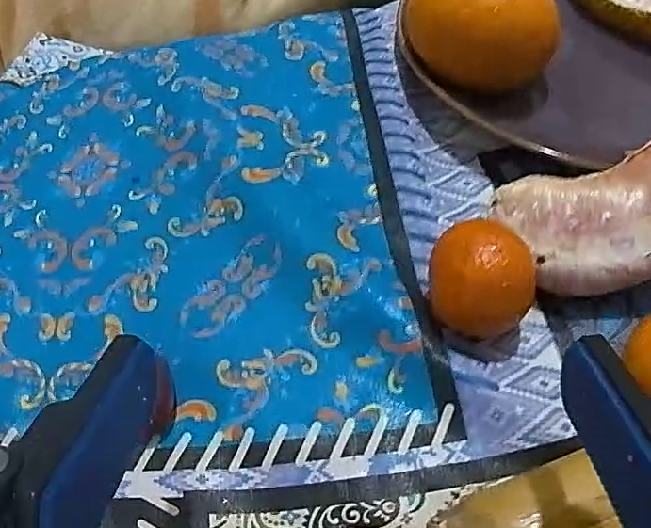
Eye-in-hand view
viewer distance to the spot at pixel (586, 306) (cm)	18.6
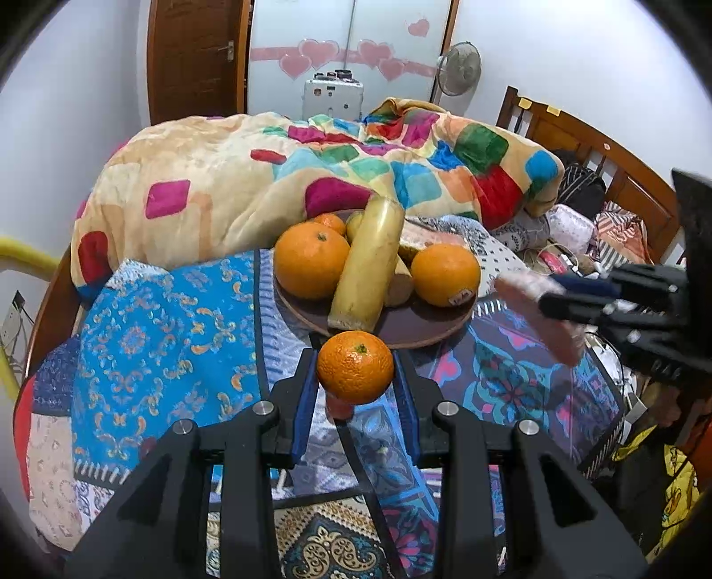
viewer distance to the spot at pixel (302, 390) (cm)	9.0
